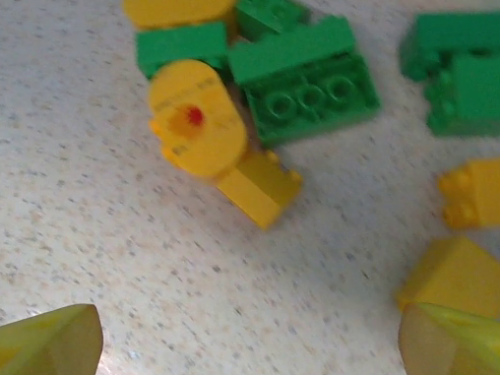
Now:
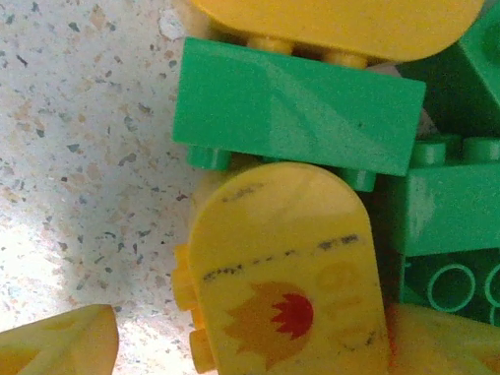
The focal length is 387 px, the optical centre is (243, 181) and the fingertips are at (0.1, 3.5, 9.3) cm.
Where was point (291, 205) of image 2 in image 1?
[182, 73]
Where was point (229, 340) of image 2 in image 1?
[170, 132]
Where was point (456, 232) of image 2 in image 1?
[255, 67]
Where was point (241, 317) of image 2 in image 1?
[173, 121]
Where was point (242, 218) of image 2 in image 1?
[165, 82]
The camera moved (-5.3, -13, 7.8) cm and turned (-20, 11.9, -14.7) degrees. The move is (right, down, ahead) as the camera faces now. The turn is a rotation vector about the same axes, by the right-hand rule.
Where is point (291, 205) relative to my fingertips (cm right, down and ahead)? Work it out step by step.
Match in image 1: (182, 73)
Lens distortion: small
Corrected for the turn = (182, 73) rotated by (20, -11.9, 14.7) degrees = (133, -135)
Disparity in y = -135 - 205 = -340 px
Pixels from centre = -135 - 181 = -316 px
Depth = (focal length * move down - pixels from centre * move ahead) / disparity = (387 * (-13) - (-316) * 7.8) / (-340) = (-5031 - (-2464.8)) / (-340) = -2566.2 / (-340) = 7.5 cm
Right of the camera = (x - centre x) * depth / focal length = (291 - 243) * 7.5 / 387 = 0.9 cm
Down from the camera = (y - centre y) * depth / focal length = (205 - 181) * 7.5 / 387 = 0.5 cm
From the fingertips = (right, down, depth) - fingertips = (0.9, 0.5, 7.5) - (0.1, 3.5, 9.3) = (0.8, -3.0, -1.8) cm
Would the fingertips close on that exact spot? no
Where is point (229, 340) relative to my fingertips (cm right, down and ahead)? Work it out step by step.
Match in image 1: (170, 132)
Lens distortion: small
Corrected for the turn = (170, 132) rotated by (20, -11.9, 14.7) degrees = (104, -59)
Disparity in y = -59 - 340 = -399 px
Pixels from centre = -59 - 181 = -240 px
Depth = (focal length * move down - pixels from centre * move ahead) / disparity = (387 * (-13) - (-240) * 7.8) / (-399) = (-5031 - (-1872)) / (-399) = -3159 / (-399) = 7.9 cm
Right of the camera = (x - centre x) * depth / focal length = (229 - 243) * 7.9 / 387 = -0.3 cm
Down from the camera = (y - centre y) * depth / focal length = (340 - 181) * 7.9 / 387 = 3.2 cm
From the fingertips = (right, down, depth) - fingertips = (-0.3, 3.2, 7.9) - (0.1, 3.5, 9.3) = (-0.4, -0.3, -1.4) cm
Would the fingertips close on that exact spot? yes
